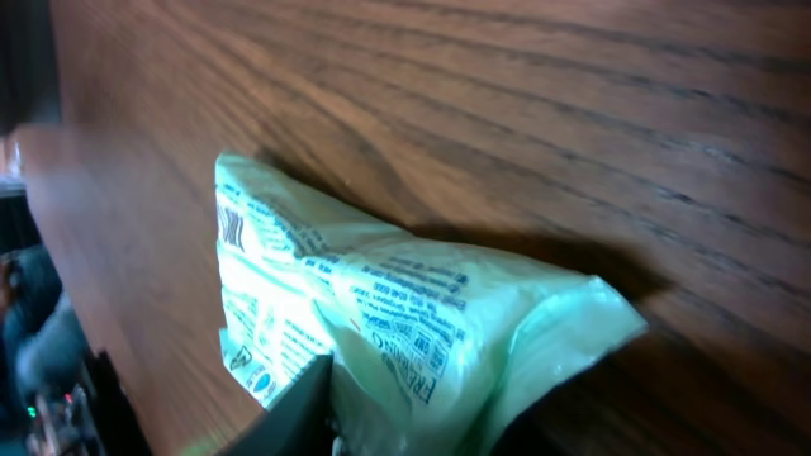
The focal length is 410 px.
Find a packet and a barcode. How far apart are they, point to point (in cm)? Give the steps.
Packet: at (458, 324), depth: about 7.3 cm
Barcode: at (232, 222), depth: about 12.9 cm
Offset in the image plane: about 6.6 cm
Depth offset = 12.9 - 7.3 = 5.6 cm
Distance = sqrt(offset in the image plane^2 + depth offset^2) = sqrt(6.6^2 + 5.6^2) = 8.7 cm
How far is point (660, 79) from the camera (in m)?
0.064
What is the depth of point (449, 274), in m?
0.080
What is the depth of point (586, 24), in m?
0.070
